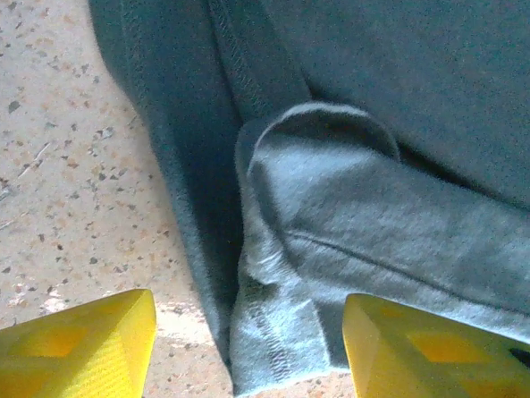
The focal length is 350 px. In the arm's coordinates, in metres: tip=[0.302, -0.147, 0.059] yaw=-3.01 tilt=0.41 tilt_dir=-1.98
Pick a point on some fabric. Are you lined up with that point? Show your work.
Fabric: pixel (398, 200)
Going straight down, the gripper lands at: (225, 259)
Offset right in the picture: about 0.063 m
Offset up in the picture: about 0.023 m
Picture right, in the arm's axes = (cos(yaw), sin(yaw)) = (cos(-3.01), sin(-3.01)) = (-0.991, -0.131)
Picture up, in the arm's axes = (-sin(yaw), cos(yaw)) = (0.131, -0.991)
Move = offset right * picture right + offset up * picture up = 0.063 * (-0.991, -0.131) + 0.023 * (0.131, -0.991) = (-0.059, -0.031) m
Goal = tip + move = (0.302, -0.147) + (-0.059, -0.031) = (0.243, -0.178) m
Distance to move = sqrt((-0.059)^2 + (-0.031)^2) = 0.067 m
Lined up (within 0.02 m)? 0.067 >= 0.02, so no
